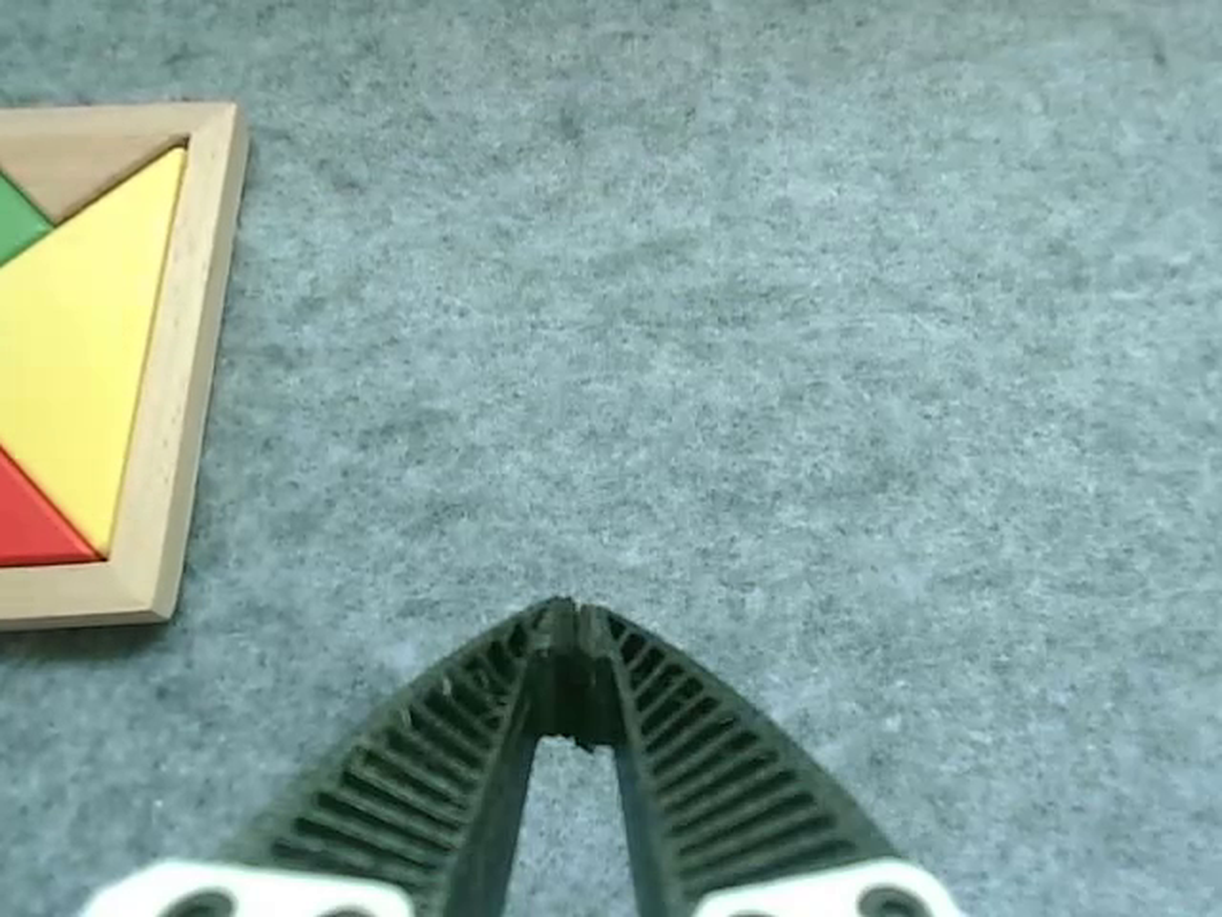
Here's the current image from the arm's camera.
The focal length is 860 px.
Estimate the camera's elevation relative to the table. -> The camera is at 16.2 cm.
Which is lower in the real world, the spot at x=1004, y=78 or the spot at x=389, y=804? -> It's the spot at x=1004, y=78.
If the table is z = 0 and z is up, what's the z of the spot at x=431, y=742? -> Its height is 6.2 cm.
